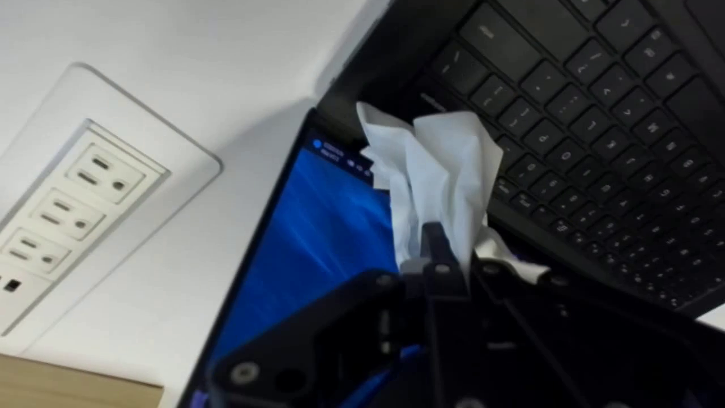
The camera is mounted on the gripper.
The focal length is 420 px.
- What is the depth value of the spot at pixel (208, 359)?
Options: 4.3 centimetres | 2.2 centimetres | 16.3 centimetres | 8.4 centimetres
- 16.3 centimetres
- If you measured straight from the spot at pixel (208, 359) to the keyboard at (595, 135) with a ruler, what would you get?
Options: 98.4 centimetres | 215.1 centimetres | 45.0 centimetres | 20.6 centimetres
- 20.6 centimetres
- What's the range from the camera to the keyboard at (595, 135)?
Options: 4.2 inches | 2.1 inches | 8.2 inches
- 8.2 inches
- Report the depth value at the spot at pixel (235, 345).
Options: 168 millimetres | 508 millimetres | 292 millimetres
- 168 millimetres
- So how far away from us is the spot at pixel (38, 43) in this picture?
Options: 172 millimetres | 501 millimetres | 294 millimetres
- 172 millimetres
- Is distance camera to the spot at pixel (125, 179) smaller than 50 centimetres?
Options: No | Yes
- Yes
